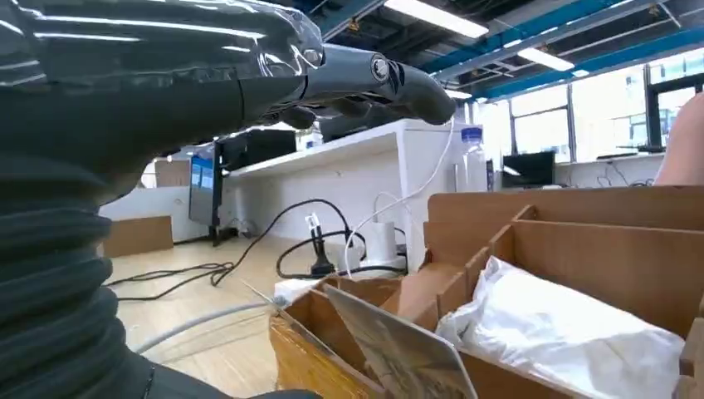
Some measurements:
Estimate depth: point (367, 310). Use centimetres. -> 10.5 centimetres
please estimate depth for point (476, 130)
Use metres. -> 0.585 metres
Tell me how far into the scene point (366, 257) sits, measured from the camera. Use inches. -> 24.1 inches
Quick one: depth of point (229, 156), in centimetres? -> 114.0 centimetres
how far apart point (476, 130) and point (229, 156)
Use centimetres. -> 82.3 centimetres
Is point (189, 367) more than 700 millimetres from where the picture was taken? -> no
